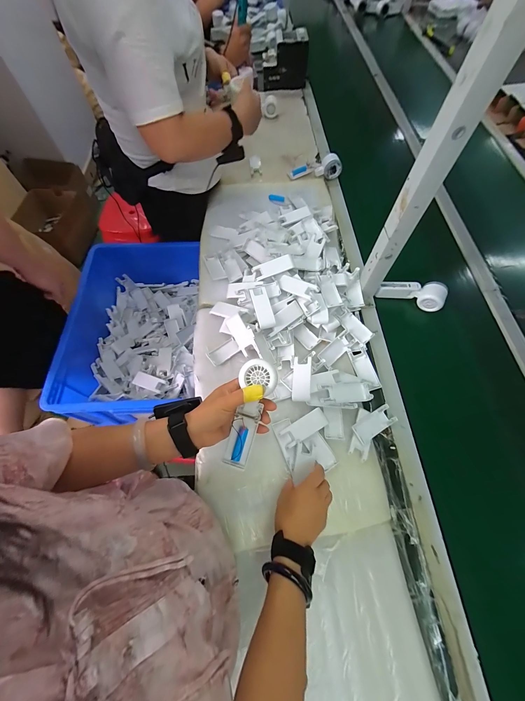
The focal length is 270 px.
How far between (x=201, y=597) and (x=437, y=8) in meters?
2.675

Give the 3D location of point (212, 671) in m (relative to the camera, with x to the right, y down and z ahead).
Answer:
(-0.042, 0.267, 0.222)

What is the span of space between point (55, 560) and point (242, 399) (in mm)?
231

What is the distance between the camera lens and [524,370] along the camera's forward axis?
2.270ft

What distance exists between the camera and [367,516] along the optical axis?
1.596 feet

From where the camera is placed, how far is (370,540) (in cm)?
47.0

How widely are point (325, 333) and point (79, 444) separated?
0.510 meters

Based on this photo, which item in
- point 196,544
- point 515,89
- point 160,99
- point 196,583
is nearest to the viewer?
point 196,583

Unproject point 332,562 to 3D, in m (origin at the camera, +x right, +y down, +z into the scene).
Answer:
(0.123, 0.369, 0.466)

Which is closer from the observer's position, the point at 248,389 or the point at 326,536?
the point at 248,389

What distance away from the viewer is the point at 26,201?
4.760 feet

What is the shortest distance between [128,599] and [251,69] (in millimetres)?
1636

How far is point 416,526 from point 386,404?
219 mm

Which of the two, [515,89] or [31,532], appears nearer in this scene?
[31,532]

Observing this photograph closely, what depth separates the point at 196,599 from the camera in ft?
0.850

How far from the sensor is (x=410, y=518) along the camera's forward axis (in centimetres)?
48.8

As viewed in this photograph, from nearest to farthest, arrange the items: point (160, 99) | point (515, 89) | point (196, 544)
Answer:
point (196, 544)
point (160, 99)
point (515, 89)

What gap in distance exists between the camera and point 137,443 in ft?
1.182

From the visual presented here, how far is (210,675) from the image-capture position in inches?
8.59

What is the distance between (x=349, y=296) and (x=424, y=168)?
11.46 inches

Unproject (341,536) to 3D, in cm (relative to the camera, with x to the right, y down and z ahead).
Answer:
(14.1, 33.0, 47.5)

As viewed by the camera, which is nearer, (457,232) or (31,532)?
(31,532)

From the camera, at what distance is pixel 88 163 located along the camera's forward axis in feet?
5.629
